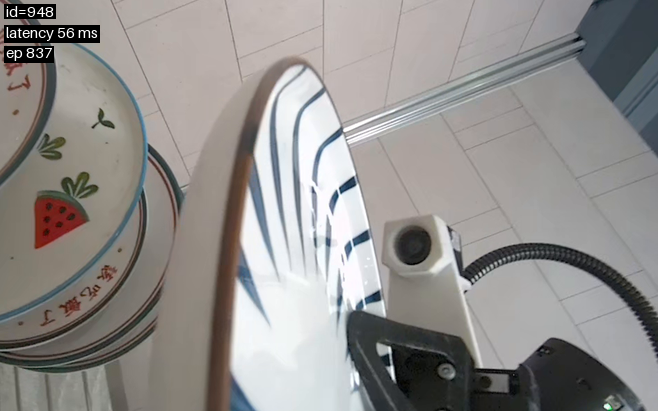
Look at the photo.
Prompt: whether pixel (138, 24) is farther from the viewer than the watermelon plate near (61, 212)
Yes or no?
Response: yes

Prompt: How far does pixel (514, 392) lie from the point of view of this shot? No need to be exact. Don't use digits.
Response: ten inches

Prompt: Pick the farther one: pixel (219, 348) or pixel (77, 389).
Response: pixel (77, 389)

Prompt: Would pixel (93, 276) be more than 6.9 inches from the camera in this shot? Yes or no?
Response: yes

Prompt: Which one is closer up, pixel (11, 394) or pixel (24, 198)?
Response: pixel (24, 198)

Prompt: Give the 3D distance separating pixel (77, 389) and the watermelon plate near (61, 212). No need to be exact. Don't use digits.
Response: fourteen inches

